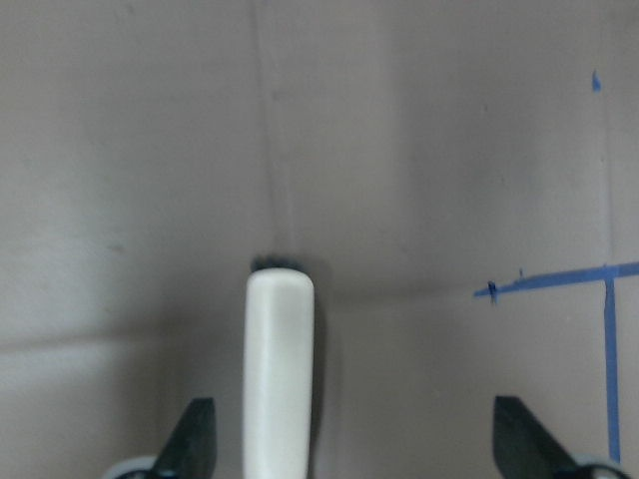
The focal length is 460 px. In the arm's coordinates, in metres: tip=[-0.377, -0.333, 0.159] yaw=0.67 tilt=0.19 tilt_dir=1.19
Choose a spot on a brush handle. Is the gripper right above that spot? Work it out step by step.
Brush handle: at (278, 333)
Going straight down, the gripper lands at: (312, 336)
Offset right in the picture ~ -0.021 m
Offset up in the picture ~ 0.004 m
Picture right, in the arm's axes = (cos(yaw), sin(yaw)) = (cos(0.67), sin(0.67)) = (0.784, 0.621)
Picture up, in the arm's axes = (-sin(yaw), cos(yaw)) = (-0.621, 0.784)
Move = offset right * picture right + offset up * picture up = -0.021 * (0.784, 0.621) + 0.004 * (-0.621, 0.784) = (-0.019, -0.010) m
Target = tip + move = (-0.377, -0.333) + (-0.019, -0.010) = (-0.396, -0.343) m
Length of the move = sqrt((-0.019)**2 + (-0.010)**2) = 0.021 m
Lined up (within 0.02 m)? 0.021 >= 0.02, so no
